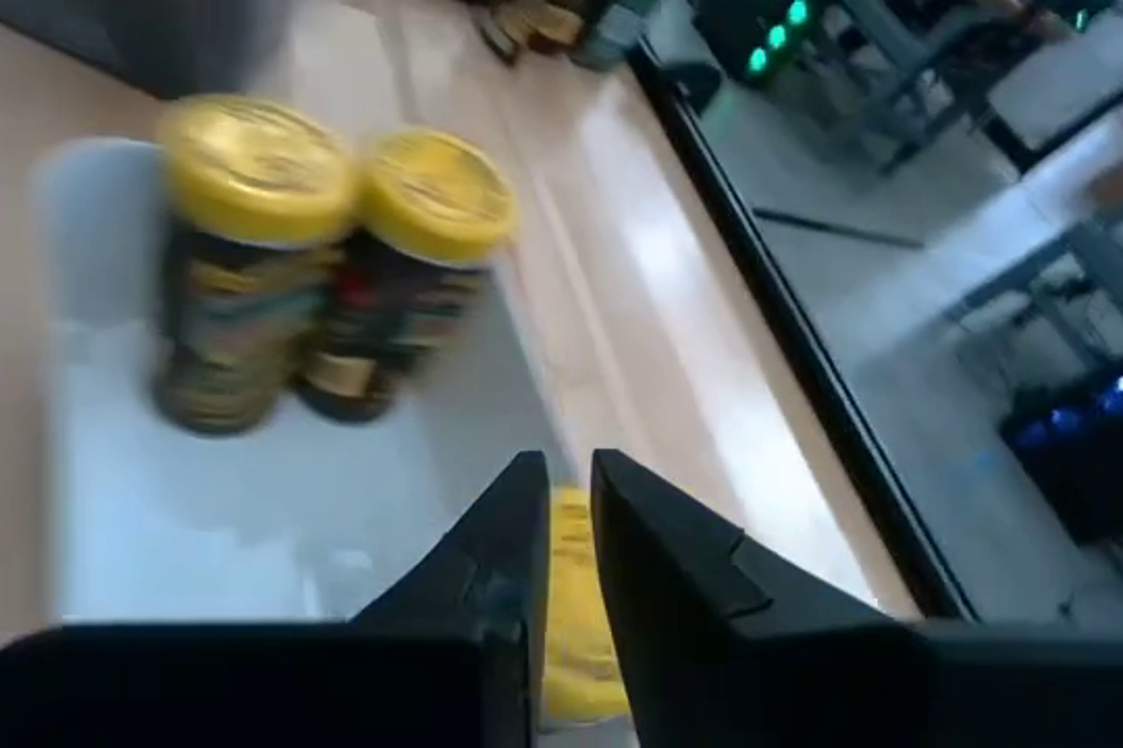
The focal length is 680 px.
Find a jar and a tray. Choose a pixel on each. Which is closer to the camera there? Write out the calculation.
Jar: pixel (260, 169), depth ≈ 17.2 cm
Tray: pixel (260, 526), depth ≈ 23.5 cm
Depths: 17.2 < 23.5
Answer: jar
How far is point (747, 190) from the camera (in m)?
2.585
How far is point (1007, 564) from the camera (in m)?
1.951
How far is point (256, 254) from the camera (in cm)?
17.5
